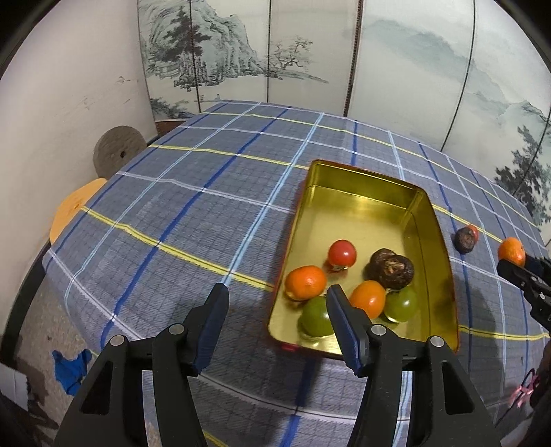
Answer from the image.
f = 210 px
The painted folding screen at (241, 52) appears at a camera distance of 84.5 centimetres.
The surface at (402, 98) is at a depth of 63.9 centimetres.
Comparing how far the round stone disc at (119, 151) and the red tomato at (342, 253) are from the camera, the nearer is the red tomato.
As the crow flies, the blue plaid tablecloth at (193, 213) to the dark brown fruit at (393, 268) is 24.8 centimetres.
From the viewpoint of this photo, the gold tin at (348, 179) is 28.0 centimetres away.
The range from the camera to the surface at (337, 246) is 20.7 centimetres.
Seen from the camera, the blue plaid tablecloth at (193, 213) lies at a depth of 27.0 centimetres.
